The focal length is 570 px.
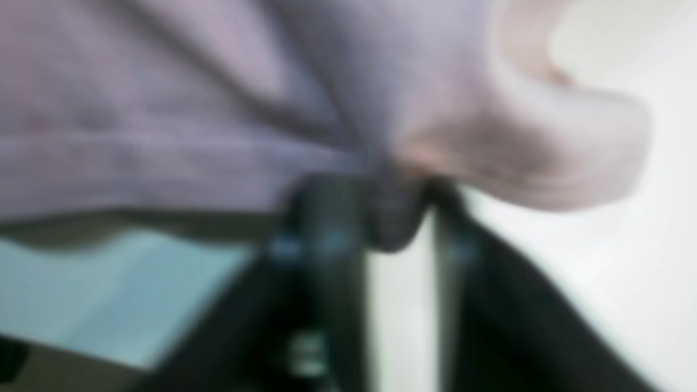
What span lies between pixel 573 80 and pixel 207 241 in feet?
0.295

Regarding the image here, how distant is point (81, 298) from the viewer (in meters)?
0.125

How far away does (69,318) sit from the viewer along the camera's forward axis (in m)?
0.126

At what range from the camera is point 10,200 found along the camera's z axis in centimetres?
11.1

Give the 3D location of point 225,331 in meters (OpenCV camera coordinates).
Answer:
(-0.017, 0.019, 0.077)

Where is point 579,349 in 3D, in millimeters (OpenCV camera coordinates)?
(30, 20, 69)

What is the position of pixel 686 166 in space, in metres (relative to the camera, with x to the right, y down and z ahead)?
(0.090, -0.008, 0.145)

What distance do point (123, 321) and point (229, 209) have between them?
37 mm

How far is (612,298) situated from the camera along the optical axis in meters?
0.150

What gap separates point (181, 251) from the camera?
122 millimetres

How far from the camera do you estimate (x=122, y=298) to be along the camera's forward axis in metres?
0.126

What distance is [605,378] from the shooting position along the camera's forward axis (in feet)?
0.211

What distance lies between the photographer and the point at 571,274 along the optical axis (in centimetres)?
14.6

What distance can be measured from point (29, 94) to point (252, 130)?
0.129 ft

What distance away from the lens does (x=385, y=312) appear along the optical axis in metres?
0.142
